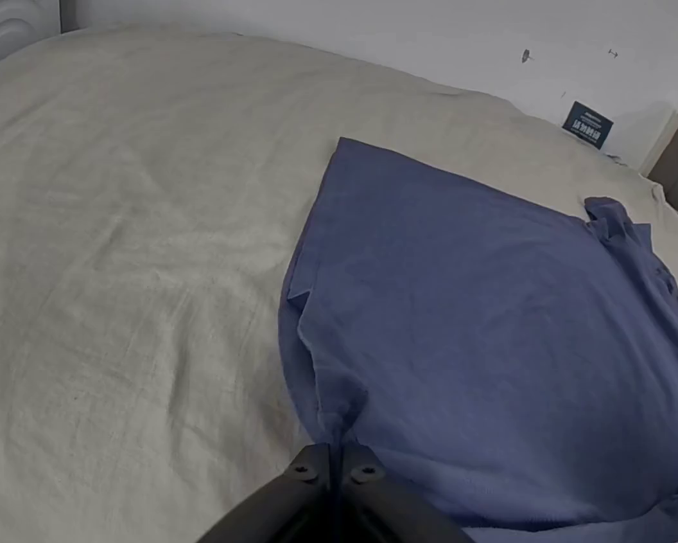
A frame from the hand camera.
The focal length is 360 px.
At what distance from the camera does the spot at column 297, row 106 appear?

560mm

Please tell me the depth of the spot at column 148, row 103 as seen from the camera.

487mm

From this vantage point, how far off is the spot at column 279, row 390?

240mm

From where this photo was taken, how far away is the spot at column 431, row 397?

258mm

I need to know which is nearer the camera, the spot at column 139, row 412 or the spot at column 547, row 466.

the spot at column 139, row 412

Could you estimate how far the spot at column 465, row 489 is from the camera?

208mm

